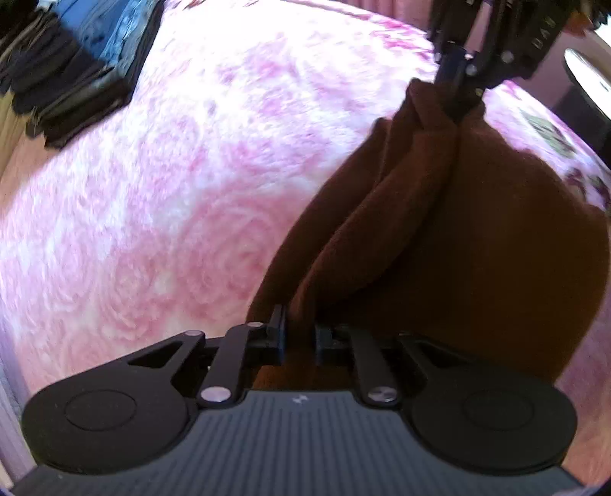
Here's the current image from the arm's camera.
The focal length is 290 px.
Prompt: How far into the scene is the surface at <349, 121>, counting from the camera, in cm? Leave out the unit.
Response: 23

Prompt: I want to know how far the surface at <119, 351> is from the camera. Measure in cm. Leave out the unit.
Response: 23

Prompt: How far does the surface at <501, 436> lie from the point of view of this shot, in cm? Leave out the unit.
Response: 4

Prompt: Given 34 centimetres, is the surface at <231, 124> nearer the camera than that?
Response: Yes.

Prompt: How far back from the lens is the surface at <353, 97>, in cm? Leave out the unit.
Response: 24

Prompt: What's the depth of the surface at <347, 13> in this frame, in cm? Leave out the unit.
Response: 27

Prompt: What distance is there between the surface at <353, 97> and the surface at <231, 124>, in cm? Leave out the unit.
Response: 12

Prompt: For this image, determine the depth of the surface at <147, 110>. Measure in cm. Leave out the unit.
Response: 29

